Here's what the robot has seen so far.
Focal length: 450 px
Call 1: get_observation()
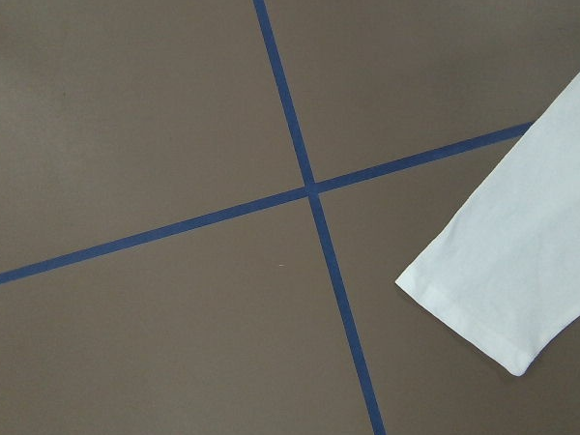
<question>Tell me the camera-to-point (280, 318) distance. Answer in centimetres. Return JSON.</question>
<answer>{"answer_cm": 41.4}</answer>
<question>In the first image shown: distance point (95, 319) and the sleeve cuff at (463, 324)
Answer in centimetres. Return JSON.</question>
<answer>{"answer_cm": 34.1}</answer>
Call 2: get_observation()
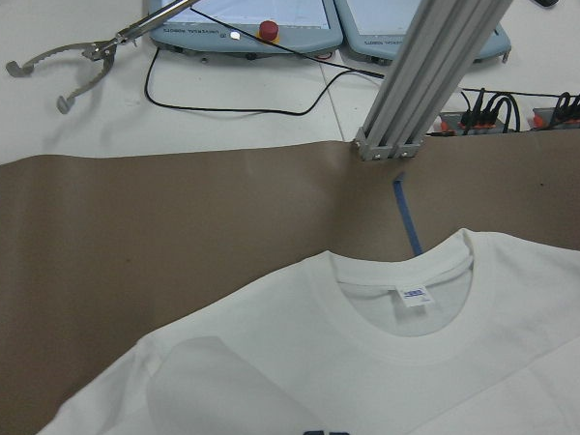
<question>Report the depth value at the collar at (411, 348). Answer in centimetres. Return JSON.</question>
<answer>{"answer_cm": 40.1}</answer>
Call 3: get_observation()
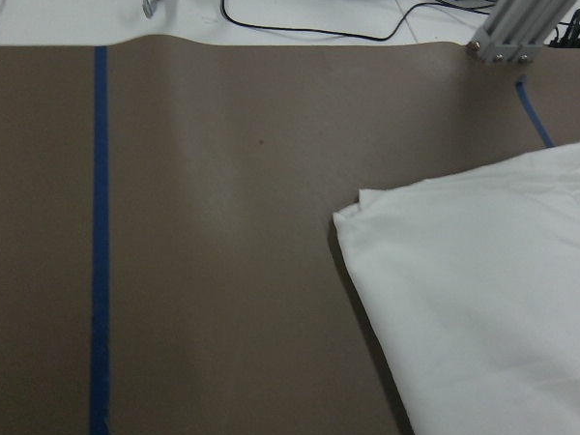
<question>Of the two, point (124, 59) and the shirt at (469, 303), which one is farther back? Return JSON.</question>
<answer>{"answer": "point (124, 59)"}</answer>
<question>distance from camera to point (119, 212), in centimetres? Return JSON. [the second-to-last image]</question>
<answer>{"answer_cm": 42.3}</answer>
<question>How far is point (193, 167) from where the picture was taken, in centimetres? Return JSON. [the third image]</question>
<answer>{"answer_cm": 33.9}</answer>
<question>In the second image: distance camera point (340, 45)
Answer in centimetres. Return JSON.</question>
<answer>{"answer_cm": 74.5}</answer>
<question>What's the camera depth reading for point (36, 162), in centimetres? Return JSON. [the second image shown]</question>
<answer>{"answer_cm": 42.9}</answer>
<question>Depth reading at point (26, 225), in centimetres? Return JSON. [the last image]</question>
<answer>{"answer_cm": 29.3}</answer>
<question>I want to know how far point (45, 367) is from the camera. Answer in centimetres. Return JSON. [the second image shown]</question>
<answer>{"answer_cm": 34.8}</answer>
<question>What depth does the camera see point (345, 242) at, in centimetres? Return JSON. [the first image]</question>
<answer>{"answer_cm": 41.3}</answer>
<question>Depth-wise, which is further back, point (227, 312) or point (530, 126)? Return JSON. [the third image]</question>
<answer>{"answer": "point (530, 126)"}</answer>
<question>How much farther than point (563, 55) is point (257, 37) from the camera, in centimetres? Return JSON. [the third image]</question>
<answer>{"answer_cm": 8.0}</answer>
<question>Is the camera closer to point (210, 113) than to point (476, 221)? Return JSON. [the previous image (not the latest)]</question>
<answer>{"answer": false}</answer>
